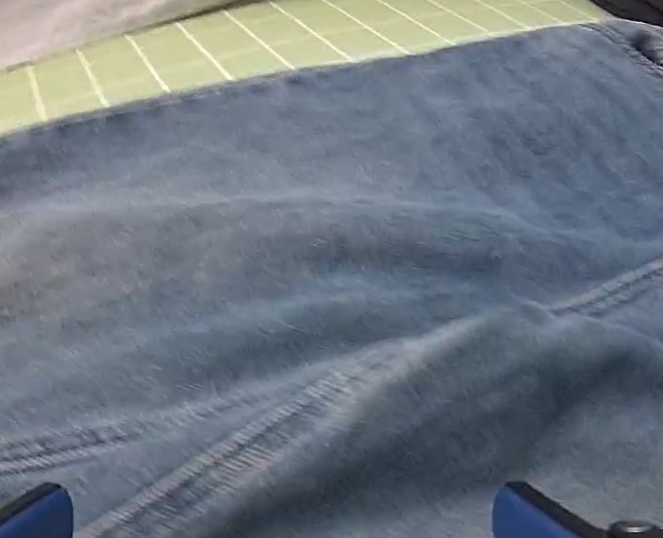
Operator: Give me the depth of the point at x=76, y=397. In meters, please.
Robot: Roughly 0.203 meters.
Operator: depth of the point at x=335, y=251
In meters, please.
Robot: Roughly 0.241 meters.
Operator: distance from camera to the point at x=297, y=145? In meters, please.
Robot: Roughly 0.313 meters.
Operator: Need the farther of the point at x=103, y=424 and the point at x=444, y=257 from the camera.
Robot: The point at x=444, y=257.
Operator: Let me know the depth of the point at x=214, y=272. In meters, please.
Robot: Roughly 0.242 meters.
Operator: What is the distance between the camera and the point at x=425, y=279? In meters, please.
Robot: Roughly 0.233 meters.
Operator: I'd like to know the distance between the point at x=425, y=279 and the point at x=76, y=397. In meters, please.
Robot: Roughly 0.127 meters.
